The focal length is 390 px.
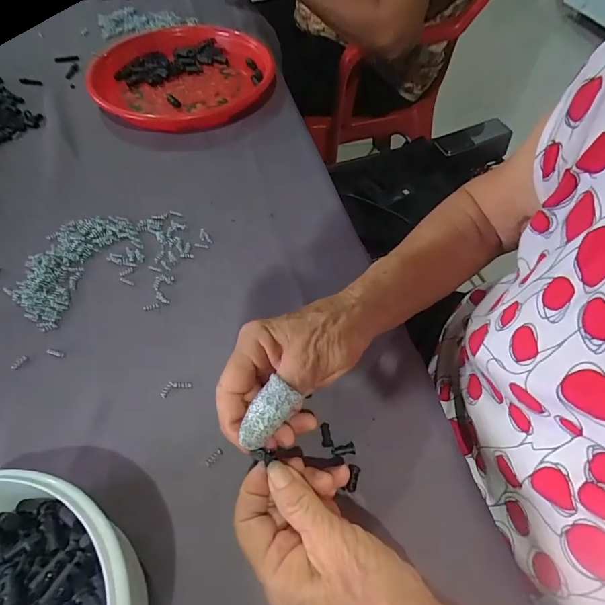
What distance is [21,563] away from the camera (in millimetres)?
203

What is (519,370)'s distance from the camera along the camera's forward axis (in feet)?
0.773

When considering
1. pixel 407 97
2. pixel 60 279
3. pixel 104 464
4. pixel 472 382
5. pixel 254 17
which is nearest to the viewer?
pixel 104 464

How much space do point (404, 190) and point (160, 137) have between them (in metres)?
0.374

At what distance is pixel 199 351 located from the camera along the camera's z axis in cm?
33.0

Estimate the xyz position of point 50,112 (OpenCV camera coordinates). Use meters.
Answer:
(-0.335, -0.253, 0.518)

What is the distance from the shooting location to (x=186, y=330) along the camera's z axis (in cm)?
34.8

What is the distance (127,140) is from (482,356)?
1.585 ft

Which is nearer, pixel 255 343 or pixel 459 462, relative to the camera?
pixel 255 343

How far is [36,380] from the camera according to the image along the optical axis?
0.320 m

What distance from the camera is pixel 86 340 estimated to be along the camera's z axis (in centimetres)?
33.9

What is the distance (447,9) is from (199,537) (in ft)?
2.718

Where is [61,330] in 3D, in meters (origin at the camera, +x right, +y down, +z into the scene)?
(-0.213, 0.025, 0.344)

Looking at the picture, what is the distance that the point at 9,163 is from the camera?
47.1 centimetres

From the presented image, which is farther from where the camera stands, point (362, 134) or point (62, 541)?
point (362, 134)

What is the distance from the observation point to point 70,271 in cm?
37.8

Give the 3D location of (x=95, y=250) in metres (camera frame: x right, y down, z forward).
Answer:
(-0.209, -0.053, 0.394)

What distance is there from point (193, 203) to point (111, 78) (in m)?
0.274

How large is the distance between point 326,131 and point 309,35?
0.174m

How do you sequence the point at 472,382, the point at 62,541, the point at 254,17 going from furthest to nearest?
the point at 254,17 → the point at 472,382 → the point at 62,541

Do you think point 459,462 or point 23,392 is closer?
point 459,462

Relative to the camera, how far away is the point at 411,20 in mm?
607

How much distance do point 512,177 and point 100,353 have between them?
1.187 feet
